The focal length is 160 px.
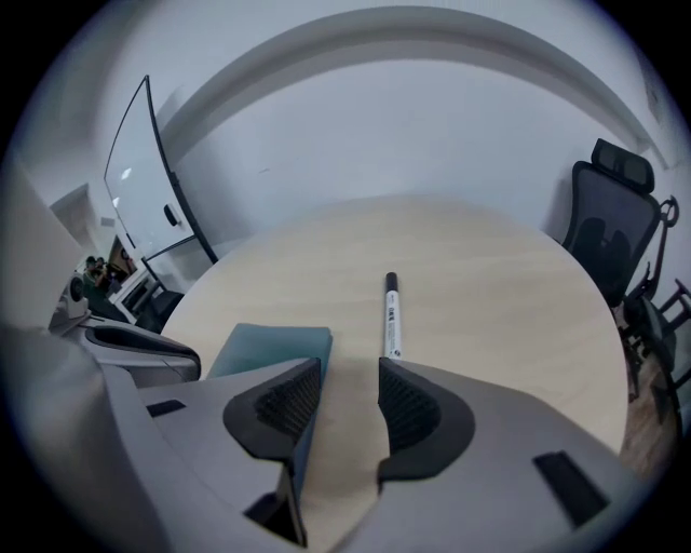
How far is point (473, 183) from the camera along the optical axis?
0.595 m

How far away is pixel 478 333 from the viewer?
0.497 ft

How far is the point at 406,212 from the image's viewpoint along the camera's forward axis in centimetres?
49.0

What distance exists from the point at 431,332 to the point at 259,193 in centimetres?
104.1

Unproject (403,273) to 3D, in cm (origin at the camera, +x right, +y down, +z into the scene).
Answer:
(9.1, -0.3, 25.8)

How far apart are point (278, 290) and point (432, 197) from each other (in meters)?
0.681

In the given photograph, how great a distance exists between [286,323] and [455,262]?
0.291 m

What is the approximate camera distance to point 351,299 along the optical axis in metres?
0.237

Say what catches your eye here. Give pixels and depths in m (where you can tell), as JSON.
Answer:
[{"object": "teal notebook", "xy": [271, 352], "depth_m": 0.169}, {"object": "black office chair", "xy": [620, 216]}, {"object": "black-capped white marker", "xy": [393, 315], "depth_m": 0.181}]

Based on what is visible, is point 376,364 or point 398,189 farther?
point 398,189

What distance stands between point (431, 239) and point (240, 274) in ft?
1.554

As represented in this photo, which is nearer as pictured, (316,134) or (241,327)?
(241,327)

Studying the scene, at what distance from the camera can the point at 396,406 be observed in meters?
0.077

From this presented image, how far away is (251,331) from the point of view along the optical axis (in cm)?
20.7

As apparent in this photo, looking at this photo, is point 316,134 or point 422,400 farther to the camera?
point 316,134

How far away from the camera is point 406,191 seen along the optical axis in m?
0.695

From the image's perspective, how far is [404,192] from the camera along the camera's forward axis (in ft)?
2.294

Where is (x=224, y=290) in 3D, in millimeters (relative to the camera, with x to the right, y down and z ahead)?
(-300, 35, 341)
